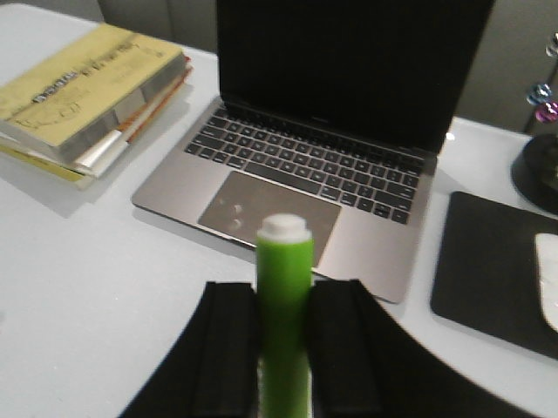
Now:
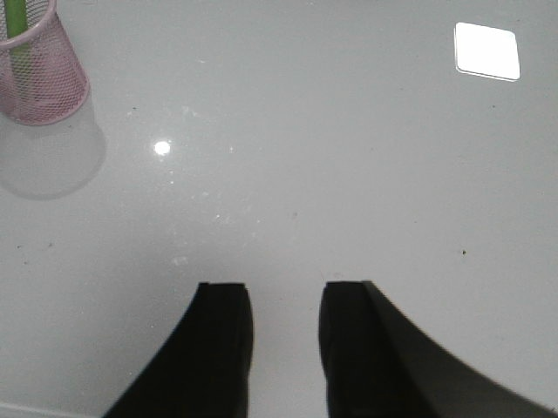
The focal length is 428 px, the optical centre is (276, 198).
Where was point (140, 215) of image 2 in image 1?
out of view
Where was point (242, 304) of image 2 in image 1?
on the gripper
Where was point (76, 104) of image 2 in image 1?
out of view
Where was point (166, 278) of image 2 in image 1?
out of view
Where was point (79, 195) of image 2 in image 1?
out of view
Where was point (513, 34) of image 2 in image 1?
out of view
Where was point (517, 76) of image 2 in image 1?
out of view
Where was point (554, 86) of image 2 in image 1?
out of view
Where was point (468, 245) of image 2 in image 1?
out of view
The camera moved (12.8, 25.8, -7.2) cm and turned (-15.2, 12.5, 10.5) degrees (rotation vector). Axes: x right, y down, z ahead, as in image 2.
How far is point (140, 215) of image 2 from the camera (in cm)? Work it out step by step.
Same point in image 1: out of view, so can't triangulate
Estimated depth ≈ 36.3 cm
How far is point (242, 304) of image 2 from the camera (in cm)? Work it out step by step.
Same point in image 1: it moves with the camera, so can't triangulate
Estimated depth ≈ 9.9 cm
